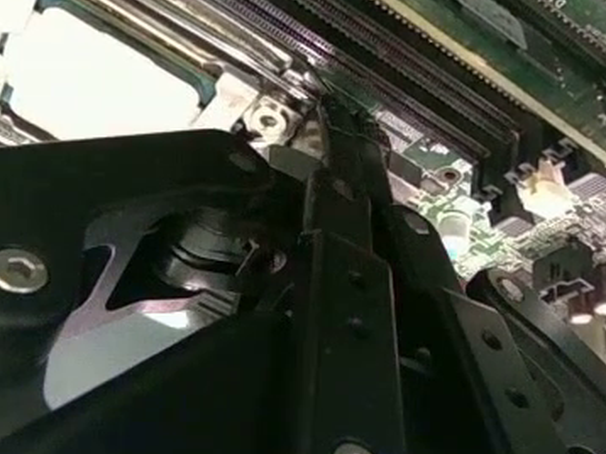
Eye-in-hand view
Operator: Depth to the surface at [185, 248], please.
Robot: 108 millimetres.
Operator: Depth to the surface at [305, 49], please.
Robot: 138 millimetres.
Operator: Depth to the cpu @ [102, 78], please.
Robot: 150 millimetres.
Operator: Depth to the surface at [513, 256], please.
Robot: 181 millimetres.
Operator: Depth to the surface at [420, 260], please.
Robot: 112 millimetres.
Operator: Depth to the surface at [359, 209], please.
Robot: 117 millimetres.
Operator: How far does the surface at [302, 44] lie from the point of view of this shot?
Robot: 137 millimetres.
